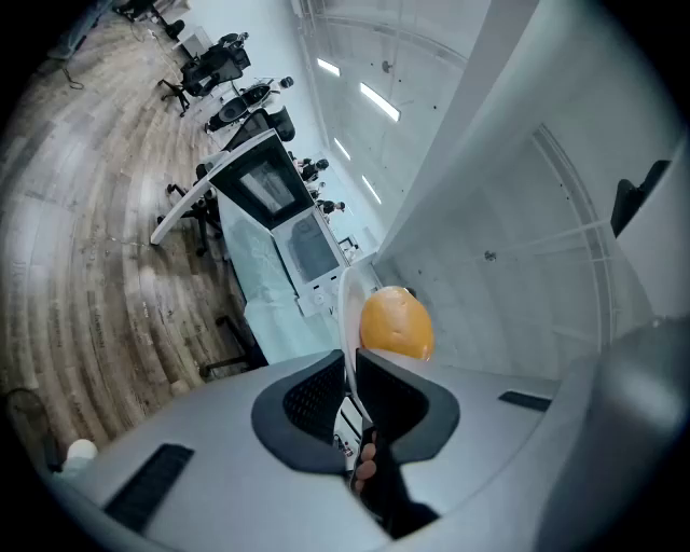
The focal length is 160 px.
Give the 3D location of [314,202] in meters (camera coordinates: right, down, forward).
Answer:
(-0.143, -0.306, 0.670)

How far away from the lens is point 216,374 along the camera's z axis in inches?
28.00

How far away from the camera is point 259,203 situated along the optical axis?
0.541 m

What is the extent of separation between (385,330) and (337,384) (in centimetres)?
5.2

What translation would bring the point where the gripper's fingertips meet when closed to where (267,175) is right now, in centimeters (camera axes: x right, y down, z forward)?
(-26.9, -37.4, 35.1)

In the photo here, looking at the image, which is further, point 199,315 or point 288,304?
point 199,315

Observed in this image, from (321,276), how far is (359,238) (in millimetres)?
5183

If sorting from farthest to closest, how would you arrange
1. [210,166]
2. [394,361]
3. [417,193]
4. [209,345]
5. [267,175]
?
[417,193]
[209,345]
[210,166]
[267,175]
[394,361]

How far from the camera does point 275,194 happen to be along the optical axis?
55.0 centimetres

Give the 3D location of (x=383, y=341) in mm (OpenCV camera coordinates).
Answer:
(28, 53, 118)

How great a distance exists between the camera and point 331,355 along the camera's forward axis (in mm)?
97

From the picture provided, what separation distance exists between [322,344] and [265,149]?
72.9 cm

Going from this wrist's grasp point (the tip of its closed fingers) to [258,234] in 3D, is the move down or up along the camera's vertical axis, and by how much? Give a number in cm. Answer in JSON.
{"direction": "up", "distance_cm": 20.1}

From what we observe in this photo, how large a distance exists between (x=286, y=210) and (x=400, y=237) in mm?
3317

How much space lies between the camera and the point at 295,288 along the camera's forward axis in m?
0.655

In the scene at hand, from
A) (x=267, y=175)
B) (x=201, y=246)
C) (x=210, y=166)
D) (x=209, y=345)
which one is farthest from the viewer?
(x=201, y=246)

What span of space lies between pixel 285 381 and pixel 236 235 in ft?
1.980

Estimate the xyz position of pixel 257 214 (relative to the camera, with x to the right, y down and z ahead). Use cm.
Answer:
(-35.2, -22.8, 57.0)

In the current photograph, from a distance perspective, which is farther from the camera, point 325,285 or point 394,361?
point 325,285

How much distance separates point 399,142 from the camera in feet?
10.185

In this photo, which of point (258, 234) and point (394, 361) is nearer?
point (394, 361)

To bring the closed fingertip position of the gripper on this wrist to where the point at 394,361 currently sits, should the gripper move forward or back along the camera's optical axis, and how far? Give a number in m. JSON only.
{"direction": "back", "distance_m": 0.026}

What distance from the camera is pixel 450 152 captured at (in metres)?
1.030

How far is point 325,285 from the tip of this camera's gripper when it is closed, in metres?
0.541

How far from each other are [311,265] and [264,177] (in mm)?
374

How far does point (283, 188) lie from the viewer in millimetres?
540

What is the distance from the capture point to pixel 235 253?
50.2 cm
